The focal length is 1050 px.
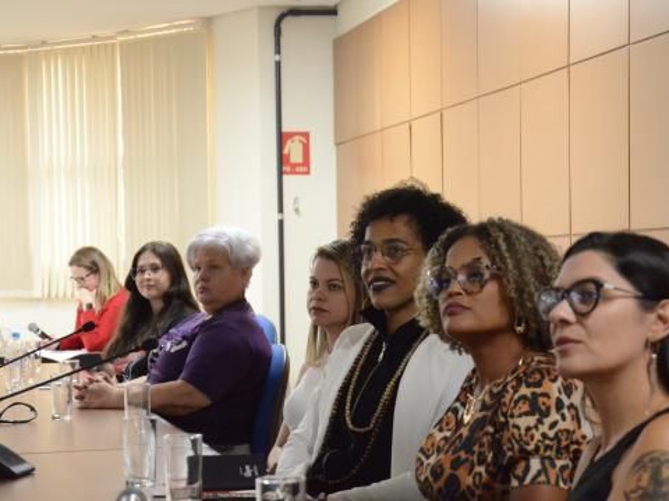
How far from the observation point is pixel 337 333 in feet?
11.6

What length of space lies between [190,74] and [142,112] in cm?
58

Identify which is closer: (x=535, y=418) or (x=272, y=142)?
(x=535, y=418)

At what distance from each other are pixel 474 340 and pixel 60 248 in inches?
287

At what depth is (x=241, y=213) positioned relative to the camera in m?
7.89

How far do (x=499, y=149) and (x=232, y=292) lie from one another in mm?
1806

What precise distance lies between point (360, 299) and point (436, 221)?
648mm

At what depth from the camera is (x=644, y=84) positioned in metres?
3.93

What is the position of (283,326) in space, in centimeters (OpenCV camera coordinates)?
(-38, 56, 772)

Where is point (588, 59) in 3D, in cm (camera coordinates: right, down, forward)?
(105, -79, 432)

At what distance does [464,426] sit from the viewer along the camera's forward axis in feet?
7.03

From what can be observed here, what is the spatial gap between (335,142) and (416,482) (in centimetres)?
541

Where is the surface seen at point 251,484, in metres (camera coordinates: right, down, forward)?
(-0.19, 0.53, 2.35)

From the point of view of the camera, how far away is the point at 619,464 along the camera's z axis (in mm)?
1647

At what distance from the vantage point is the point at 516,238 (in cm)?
222

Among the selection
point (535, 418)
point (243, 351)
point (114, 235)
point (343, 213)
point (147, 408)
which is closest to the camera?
point (535, 418)

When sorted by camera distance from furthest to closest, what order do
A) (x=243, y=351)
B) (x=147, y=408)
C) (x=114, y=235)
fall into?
1. (x=114, y=235)
2. (x=243, y=351)
3. (x=147, y=408)

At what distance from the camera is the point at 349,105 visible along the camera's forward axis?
24.1 feet

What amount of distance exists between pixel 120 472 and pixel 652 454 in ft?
4.90

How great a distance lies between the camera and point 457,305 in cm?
223

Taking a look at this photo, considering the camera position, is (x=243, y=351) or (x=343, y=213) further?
(x=343, y=213)

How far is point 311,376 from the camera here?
3598 mm
